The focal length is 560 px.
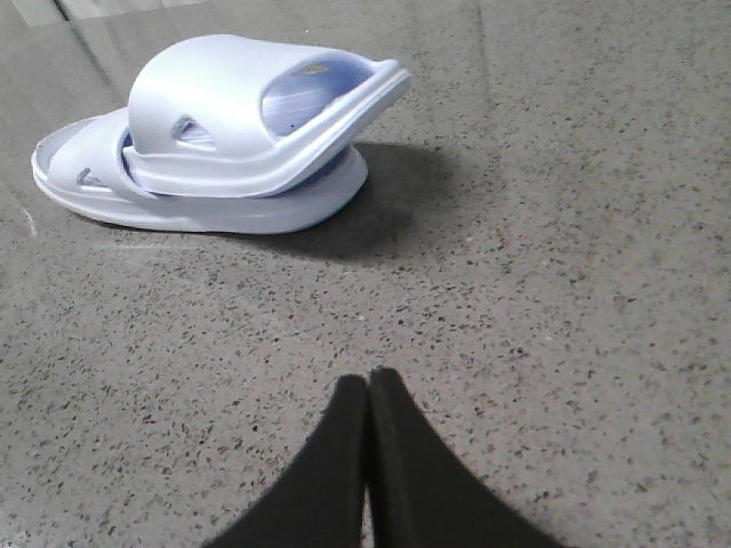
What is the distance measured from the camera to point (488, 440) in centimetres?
19.0

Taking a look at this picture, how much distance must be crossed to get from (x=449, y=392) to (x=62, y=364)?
196mm

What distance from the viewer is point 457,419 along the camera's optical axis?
7.81 inches

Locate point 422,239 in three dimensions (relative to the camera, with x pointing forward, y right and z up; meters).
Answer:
(0.273, 0.025, 0.011)

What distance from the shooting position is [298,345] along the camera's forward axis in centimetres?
24.5

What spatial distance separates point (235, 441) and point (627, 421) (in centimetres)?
14.1

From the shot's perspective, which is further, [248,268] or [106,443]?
[248,268]

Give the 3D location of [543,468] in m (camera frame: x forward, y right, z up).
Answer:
(0.178, 0.055, -0.065)

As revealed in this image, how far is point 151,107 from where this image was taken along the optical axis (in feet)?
0.862

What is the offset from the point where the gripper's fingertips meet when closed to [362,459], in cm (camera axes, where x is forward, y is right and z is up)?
(-3.4, -0.2, 0.3)

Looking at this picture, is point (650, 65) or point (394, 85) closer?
point (394, 85)

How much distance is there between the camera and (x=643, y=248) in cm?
23.1

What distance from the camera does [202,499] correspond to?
204mm

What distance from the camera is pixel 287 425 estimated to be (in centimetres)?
21.6

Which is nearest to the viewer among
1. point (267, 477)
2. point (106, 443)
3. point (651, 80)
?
point (267, 477)

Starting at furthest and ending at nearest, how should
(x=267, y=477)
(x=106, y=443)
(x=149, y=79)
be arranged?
(x=149, y=79)
(x=106, y=443)
(x=267, y=477)

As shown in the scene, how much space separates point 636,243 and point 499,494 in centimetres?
12.2

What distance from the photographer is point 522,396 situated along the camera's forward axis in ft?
0.648

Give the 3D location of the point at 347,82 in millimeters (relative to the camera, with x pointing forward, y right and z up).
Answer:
(282, -11, 90)

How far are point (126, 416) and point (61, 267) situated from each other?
0.484ft

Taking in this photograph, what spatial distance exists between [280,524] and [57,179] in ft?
1.179

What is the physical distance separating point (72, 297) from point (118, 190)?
2.61 inches

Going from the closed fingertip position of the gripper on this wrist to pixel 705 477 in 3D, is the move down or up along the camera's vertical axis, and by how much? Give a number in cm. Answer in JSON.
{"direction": "down", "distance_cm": 3.1}

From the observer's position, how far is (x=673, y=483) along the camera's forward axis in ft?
0.540

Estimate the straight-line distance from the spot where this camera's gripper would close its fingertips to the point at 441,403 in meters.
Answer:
0.093

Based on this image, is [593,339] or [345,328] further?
[345,328]

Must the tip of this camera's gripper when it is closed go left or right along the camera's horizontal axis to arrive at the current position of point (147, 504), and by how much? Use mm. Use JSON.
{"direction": "left", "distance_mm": 83}
